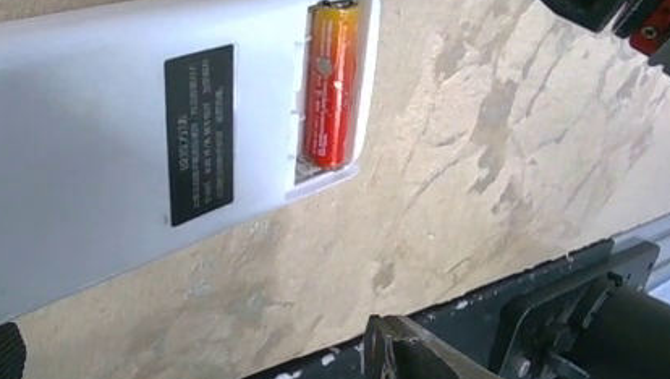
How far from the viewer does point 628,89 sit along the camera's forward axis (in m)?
0.37

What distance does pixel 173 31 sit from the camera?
127mm

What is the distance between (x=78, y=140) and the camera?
12.0 centimetres

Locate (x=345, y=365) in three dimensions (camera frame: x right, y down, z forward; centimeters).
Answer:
(0.3, 6.5, 26.0)

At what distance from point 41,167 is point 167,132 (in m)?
0.03

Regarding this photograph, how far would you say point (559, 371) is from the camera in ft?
1.27

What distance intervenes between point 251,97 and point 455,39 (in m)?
0.10

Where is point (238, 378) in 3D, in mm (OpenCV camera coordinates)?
(-31, 60, 216)

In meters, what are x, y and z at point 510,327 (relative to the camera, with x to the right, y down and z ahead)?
(0.085, 0.069, 0.358)

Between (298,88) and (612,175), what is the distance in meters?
0.29

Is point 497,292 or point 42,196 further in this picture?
point 497,292

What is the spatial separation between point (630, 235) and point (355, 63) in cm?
35.8

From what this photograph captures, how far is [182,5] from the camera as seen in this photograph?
13.0cm

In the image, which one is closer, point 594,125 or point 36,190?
point 36,190

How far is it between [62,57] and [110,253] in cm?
4.2

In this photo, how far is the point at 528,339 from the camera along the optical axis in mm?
372

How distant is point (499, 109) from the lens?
27.3 centimetres

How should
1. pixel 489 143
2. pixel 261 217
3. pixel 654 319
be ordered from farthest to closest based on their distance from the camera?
pixel 654 319 → pixel 489 143 → pixel 261 217

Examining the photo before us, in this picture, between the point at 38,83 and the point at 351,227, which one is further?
the point at 351,227

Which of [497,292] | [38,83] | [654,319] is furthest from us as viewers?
[654,319]

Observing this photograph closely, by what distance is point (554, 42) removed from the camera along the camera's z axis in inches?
11.29

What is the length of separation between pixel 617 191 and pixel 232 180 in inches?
12.80

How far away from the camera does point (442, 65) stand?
0.23 m
